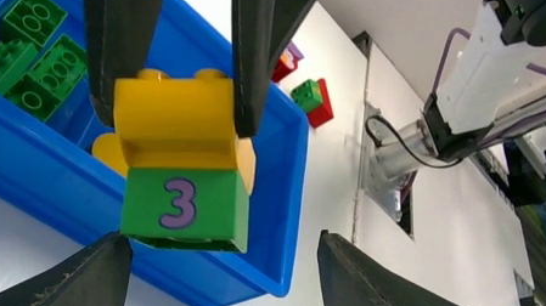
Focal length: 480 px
The side of the image the green lego at (x=33, y=21) must move toward to reach the green brick at (x=164, y=219) is the right.
depth from camera, the green lego at (x=33, y=21) vs the green brick at (x=164, y=219): farther
